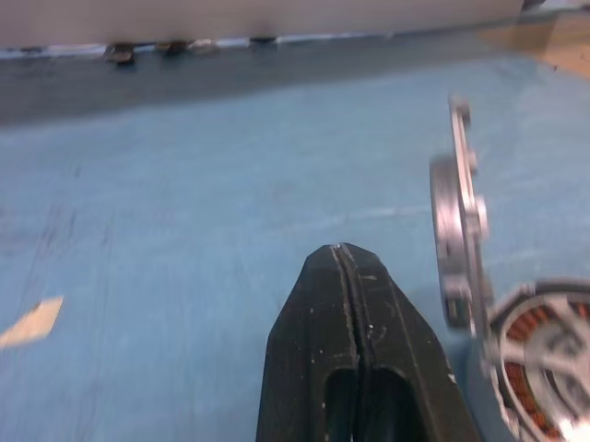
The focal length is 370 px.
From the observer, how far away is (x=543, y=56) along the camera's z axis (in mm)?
505

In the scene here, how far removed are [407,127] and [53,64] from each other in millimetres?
568

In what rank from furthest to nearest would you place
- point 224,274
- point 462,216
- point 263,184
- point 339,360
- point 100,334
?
point 263,184 > point 224,274 > point 100,334 > point 462,216 > point 339,360

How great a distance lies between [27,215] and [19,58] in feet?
1.46

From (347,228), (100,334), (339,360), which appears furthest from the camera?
(347,228)

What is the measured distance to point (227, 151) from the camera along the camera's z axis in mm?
332

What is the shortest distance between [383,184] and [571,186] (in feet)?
0.47

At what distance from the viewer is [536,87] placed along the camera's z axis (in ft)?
1.37

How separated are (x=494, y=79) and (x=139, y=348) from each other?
0.49 m

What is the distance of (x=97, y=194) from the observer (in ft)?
0.94

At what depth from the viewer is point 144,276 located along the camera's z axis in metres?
0.22

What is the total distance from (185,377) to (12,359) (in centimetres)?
9.1

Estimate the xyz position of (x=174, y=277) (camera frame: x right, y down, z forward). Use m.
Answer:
(-0.073, 0.031, 0.215)

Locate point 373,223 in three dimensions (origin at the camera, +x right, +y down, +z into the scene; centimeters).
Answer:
(5.3, -0.2, 24.7)

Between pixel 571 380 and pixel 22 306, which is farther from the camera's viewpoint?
pixel 22 306

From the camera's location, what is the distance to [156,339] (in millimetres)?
183

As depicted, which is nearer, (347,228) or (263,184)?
(347,228)

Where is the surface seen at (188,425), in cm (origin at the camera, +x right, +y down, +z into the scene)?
(-4.6, 8.5, 15.0)

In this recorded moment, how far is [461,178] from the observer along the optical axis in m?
0.13

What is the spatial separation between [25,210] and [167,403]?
0.705 ft

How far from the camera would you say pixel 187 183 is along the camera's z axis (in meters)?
0.29

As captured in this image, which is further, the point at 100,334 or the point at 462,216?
the point at 100,334

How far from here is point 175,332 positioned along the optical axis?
185 millimetres
